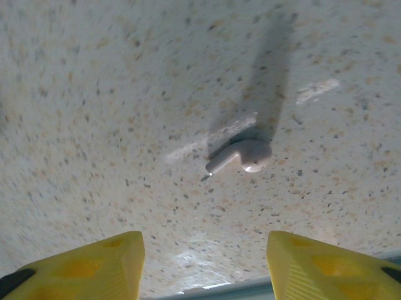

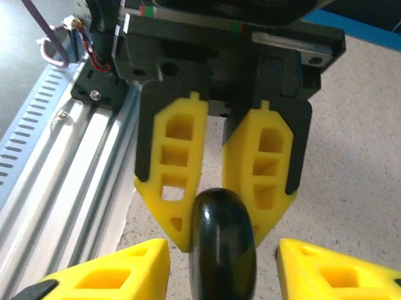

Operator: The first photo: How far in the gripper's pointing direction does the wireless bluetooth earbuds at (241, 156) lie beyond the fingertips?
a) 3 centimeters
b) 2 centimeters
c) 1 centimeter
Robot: a
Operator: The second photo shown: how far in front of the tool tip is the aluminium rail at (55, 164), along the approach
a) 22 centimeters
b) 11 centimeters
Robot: a
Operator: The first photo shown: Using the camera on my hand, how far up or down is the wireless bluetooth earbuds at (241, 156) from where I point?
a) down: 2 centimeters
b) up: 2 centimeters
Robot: b
